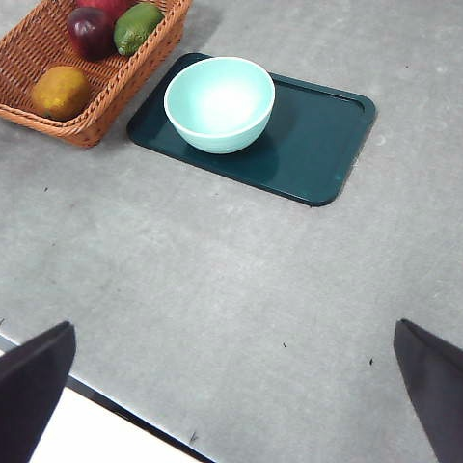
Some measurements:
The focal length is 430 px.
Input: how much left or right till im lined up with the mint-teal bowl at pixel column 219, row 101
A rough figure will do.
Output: left 2 cm
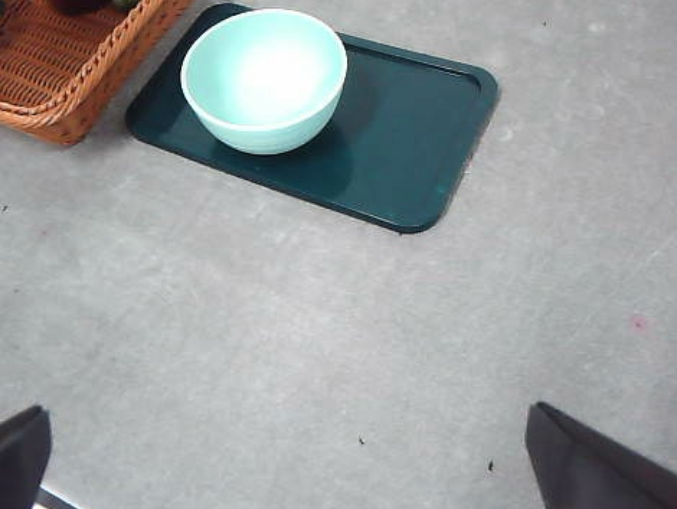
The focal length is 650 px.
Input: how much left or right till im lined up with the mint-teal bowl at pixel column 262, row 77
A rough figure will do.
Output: left 2 cm
